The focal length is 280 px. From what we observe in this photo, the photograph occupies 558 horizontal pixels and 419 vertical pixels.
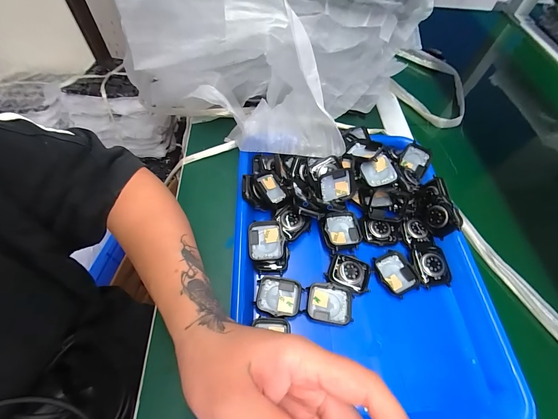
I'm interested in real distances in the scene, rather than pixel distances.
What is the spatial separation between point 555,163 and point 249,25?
2.59 metres

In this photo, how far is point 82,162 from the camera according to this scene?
0.27 metres

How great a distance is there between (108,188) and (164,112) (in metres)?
0.24

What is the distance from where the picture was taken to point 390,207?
32.4 centimetres

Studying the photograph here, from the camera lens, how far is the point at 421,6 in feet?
1.03

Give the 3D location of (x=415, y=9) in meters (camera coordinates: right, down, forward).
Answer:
(0.157, -0.229, 0.316)

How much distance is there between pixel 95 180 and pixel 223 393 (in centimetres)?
23.2

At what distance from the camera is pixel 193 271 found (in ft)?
0.73

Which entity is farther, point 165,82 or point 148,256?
point 165,82

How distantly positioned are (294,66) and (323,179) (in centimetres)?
13.9

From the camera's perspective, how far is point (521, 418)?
21.7 cm

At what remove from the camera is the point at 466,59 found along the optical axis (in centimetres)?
77.3

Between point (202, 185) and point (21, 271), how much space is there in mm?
206

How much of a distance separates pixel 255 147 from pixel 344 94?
159mm

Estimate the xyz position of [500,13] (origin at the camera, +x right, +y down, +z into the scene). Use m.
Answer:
(0.547, -0.485, 0.680)

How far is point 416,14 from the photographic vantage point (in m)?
0.32

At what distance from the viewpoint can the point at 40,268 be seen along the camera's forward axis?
10.47 inches

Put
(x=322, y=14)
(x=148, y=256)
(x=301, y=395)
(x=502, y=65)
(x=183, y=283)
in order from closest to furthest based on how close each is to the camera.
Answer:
(x=301, y=395) → (x=183, y=283) → (x=148, y=256) → (x=322, y=14) → (x=502, y=65)

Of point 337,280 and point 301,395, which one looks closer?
point 301,395

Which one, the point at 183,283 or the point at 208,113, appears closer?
the point at 183,283

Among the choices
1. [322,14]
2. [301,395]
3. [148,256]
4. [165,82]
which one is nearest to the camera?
[301,395]

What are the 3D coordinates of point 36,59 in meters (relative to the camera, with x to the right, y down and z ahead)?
(-0.849, -0.525, 0.963)

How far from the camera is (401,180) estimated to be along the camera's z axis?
321mm
